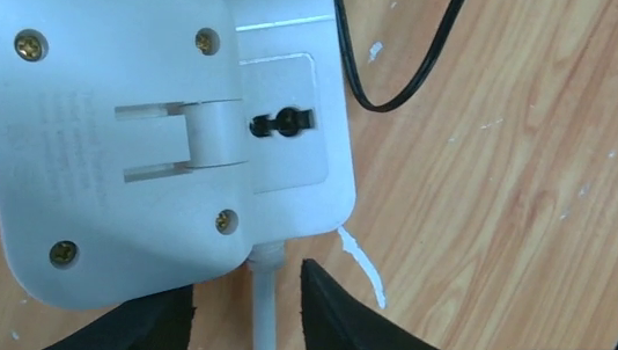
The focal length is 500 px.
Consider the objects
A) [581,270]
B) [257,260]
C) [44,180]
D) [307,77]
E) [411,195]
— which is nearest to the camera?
[44,180]

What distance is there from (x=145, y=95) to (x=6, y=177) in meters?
0.031

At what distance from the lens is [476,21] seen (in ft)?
0.578

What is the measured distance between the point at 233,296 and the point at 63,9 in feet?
0.339

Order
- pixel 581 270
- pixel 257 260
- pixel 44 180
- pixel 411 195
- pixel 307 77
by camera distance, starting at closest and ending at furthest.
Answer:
1. pixel 44 180
2. pixel 307 77
3. pixel 257 260
4. pixel 411 195
5. pixel 581 270

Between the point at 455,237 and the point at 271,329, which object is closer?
the point at 271,329

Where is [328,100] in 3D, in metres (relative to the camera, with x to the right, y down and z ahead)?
(0.004, -0.019, 0.133)

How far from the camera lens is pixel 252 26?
0.125 meters

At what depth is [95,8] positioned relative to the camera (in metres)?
0.094

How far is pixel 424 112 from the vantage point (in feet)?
0.572

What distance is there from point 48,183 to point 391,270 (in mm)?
121

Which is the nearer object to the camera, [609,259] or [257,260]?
[257,260]

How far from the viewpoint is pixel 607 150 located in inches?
7.68

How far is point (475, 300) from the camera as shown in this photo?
18.7 centimetres

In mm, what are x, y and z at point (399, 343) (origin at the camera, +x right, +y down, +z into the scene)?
(15, 29, 87)

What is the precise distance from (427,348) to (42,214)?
0.244ft

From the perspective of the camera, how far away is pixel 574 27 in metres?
0.186

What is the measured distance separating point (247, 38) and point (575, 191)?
0.448 ft

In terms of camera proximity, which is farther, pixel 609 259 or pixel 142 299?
pixel 609 259

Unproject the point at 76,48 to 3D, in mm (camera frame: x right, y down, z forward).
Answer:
(-44, -24, 92)

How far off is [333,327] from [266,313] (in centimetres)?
7.2

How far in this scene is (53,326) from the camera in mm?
147

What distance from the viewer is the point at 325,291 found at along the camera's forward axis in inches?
4.48
